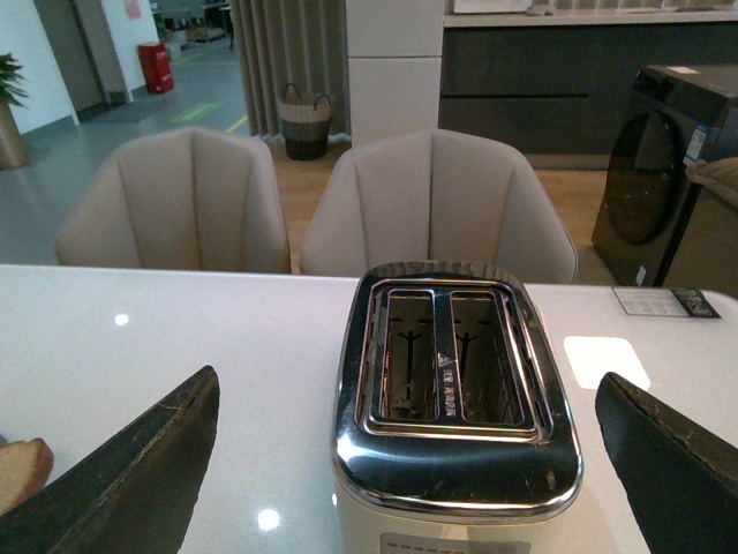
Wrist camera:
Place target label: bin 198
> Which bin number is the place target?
The place target is bin 198.
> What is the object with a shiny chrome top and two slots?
It is a toaster.
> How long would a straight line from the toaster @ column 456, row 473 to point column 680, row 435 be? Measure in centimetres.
19.5 centimeters
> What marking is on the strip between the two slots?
A small light logo with characters
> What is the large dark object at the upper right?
A front-loading washing machine
